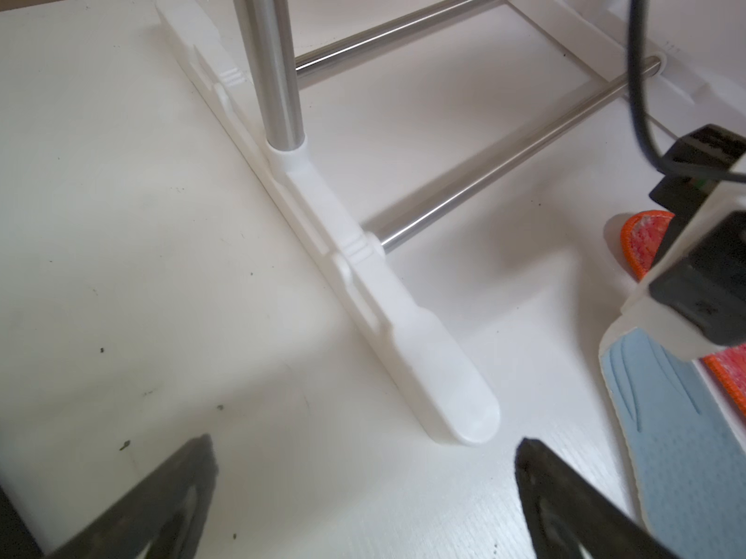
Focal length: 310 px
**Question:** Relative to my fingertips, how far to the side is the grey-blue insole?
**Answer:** 20.7 cm to the right

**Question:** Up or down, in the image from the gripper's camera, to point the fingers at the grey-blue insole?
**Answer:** down

